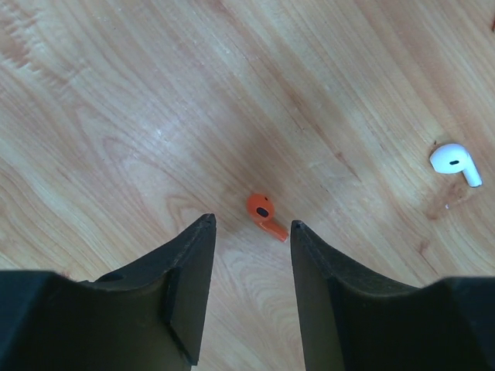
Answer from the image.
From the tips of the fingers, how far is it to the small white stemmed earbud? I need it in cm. About 10.6 centimetres
